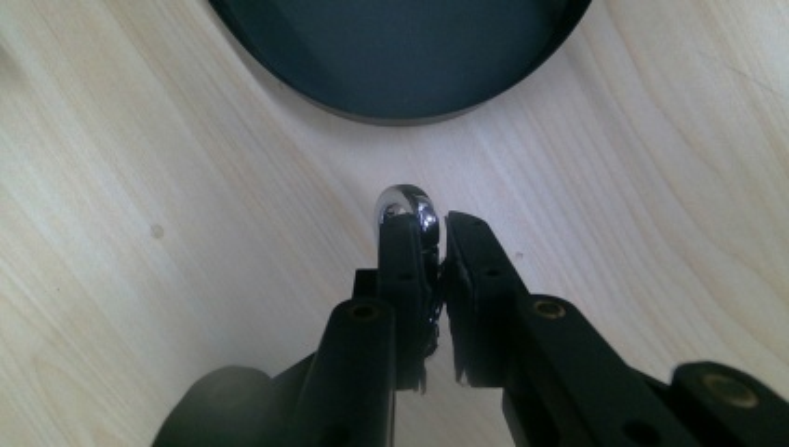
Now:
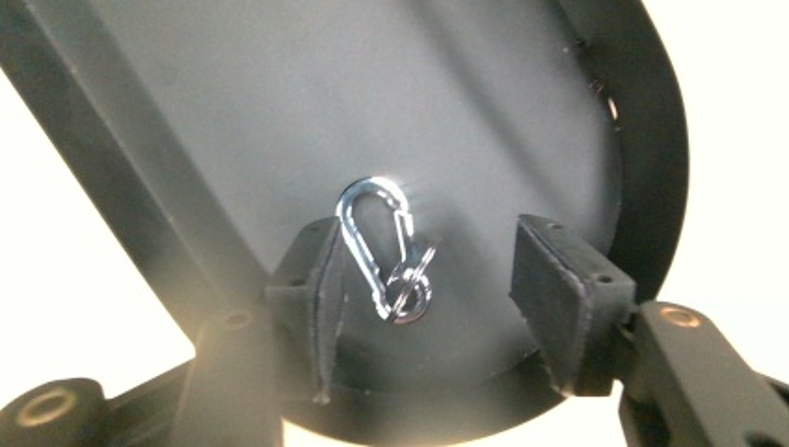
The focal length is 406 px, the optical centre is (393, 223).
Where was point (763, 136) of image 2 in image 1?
out of view
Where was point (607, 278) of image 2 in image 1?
on the gripper
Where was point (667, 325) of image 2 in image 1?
on the gripper
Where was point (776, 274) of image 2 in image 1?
[714, 44]
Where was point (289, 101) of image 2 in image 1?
out of view
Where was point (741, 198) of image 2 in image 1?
out of view
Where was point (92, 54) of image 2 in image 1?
out of view
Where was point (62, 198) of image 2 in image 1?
out of view
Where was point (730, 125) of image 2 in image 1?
out of view
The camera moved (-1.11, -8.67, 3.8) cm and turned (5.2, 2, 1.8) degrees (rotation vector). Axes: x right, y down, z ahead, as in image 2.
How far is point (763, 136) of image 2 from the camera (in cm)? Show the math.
In image 1: out of view, so can't triangulate
Depth by eye ≈ 15.1 cm
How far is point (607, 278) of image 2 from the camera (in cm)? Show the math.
In image 1: it moves with the camera, so can't triangulate
Depth by eye ≈ 7.3 cm
